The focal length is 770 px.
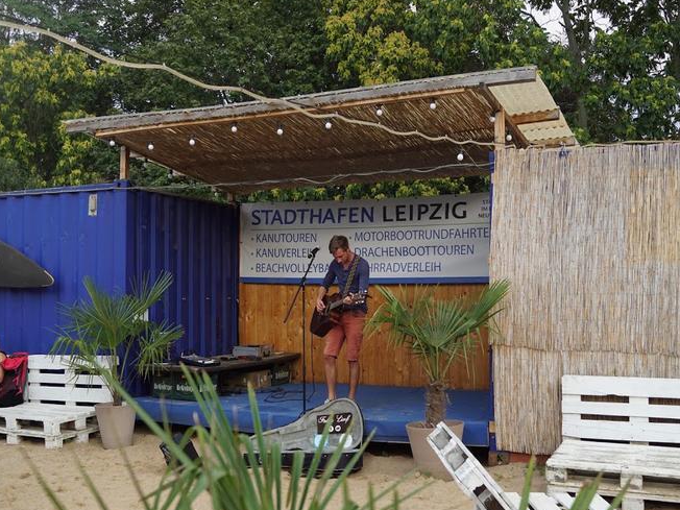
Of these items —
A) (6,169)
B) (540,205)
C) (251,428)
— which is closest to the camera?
(540,205)

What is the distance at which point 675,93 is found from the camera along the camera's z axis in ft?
39.5

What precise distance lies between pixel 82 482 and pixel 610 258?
4.51 metres

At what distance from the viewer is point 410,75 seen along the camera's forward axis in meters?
13.1

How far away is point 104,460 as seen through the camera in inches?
270

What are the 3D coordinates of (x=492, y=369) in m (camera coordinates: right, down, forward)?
(1.25, 0.94, 6.34)

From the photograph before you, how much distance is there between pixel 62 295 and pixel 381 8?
7.87 m

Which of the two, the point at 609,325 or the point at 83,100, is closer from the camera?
the point at 609,325

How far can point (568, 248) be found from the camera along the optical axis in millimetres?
6075

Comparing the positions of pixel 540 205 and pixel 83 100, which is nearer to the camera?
pixel 540 205

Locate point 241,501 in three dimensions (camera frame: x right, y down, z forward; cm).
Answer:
(-21, 52, 165)

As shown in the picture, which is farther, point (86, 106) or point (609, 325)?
point (86, 106)

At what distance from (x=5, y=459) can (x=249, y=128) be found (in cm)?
376

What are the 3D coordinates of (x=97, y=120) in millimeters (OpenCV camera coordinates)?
(-2410, -1337, 7699)

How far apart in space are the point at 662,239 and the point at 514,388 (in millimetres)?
1612

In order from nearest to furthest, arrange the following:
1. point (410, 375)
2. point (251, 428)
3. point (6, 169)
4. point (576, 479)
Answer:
point (576, 479), point (251, 428), point (410, 375), point (6, 169)

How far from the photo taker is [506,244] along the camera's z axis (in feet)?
20.6

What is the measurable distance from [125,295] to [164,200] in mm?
1399

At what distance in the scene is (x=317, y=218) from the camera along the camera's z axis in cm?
940

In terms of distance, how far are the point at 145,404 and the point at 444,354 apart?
3.08 m

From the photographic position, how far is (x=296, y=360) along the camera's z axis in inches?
373

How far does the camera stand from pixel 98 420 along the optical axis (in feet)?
24.1

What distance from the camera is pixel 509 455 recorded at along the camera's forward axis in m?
6.29
